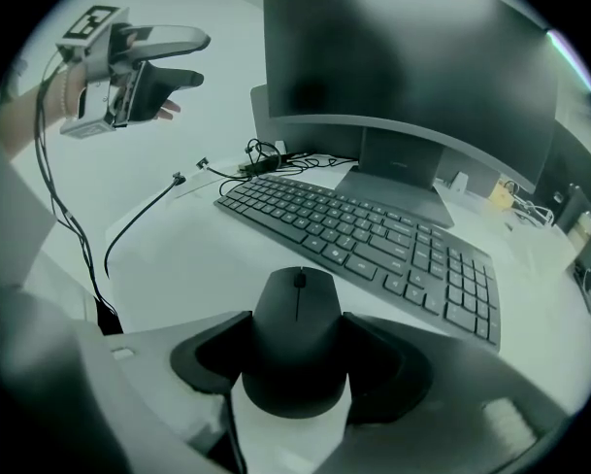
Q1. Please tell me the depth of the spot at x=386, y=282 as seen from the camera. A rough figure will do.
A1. About 11 cm.

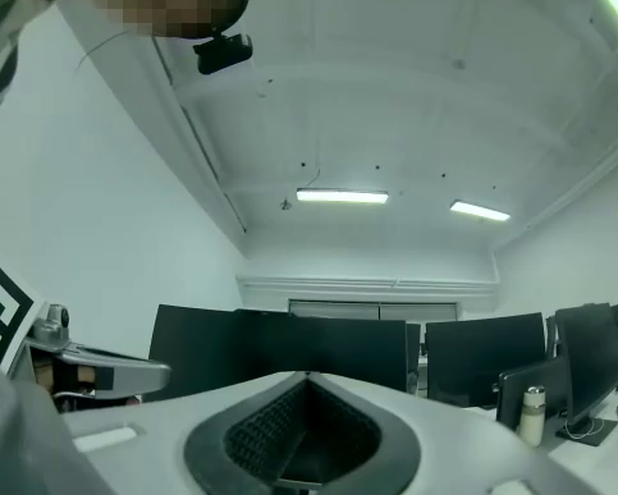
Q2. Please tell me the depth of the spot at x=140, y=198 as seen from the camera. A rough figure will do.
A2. About 125 cm.

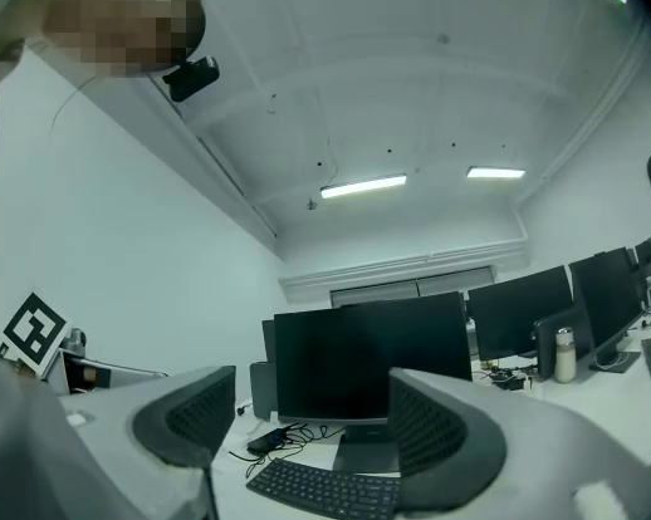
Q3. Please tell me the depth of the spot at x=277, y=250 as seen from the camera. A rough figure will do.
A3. About 398 cm.

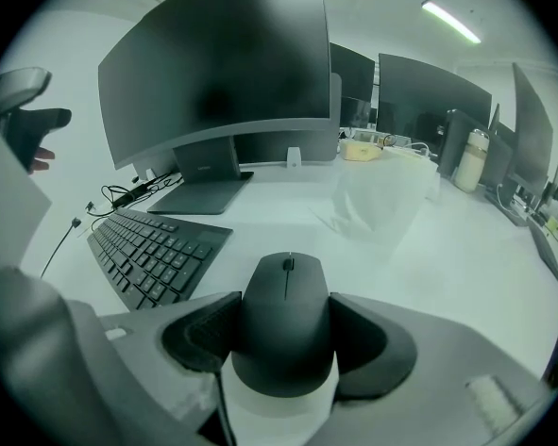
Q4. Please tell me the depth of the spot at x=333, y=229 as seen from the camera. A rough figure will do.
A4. About 18 cm.

